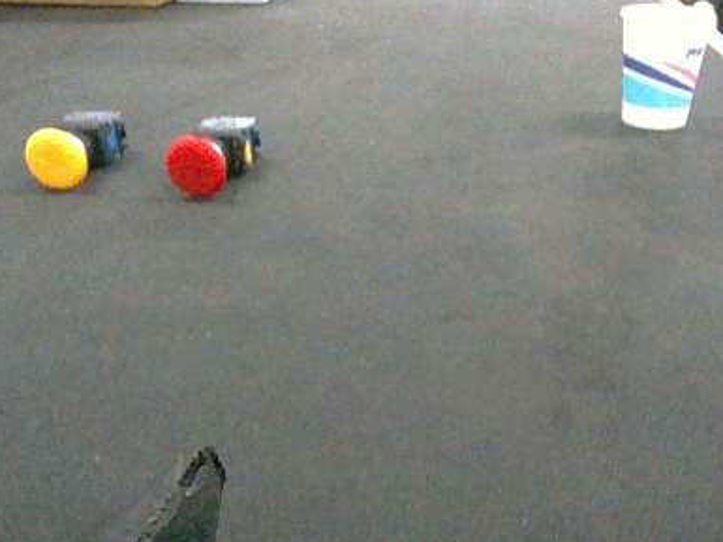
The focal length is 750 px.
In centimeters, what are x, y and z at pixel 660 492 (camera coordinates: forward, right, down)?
(26.6, 11.1, 8.3)

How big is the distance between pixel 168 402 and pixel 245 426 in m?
0.041

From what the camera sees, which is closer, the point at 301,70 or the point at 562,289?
the point at 562,289

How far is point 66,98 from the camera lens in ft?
2.528

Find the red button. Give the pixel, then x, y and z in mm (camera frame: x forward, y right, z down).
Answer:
(199, 164), at (509, -103, -69)

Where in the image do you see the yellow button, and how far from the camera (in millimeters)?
(57,156), 536 millimeters

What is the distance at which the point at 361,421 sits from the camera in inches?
12.30

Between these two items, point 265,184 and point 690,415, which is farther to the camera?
point 265,184

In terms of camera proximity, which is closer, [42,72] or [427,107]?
[427,107]

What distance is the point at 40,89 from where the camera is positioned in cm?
80.5

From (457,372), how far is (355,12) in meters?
0.935

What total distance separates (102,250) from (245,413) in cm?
19.0

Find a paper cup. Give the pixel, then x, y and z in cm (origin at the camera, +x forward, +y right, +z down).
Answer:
(665, 68), at (60.4, 25.0, -16.8)

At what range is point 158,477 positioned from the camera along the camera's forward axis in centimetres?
29.7

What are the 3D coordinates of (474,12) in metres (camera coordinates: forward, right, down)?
(1.141, 0.171, -0.390)

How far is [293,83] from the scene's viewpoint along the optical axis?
2.639 ft

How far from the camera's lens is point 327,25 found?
1071 mm

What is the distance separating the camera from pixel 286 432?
311mm

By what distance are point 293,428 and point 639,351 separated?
0.535ft

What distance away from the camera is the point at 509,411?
311 millimetres
